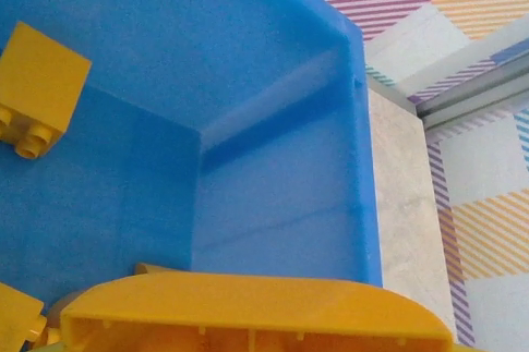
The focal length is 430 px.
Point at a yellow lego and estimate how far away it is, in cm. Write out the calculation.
Position in the image: (34, 87)
Edge pixels: (8, 143), (58, 43)
Size in the image = sqrt((58 - 8)^2 + (143 - 43)^2) = 112 px
Real size ≈ 4.8 cm
Distance = focal length * real size / size in the image = 430 * 4.8 / 112 = 18.4 cm
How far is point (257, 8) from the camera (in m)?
0.173
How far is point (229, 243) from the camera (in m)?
0.210
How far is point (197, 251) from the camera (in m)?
0.230
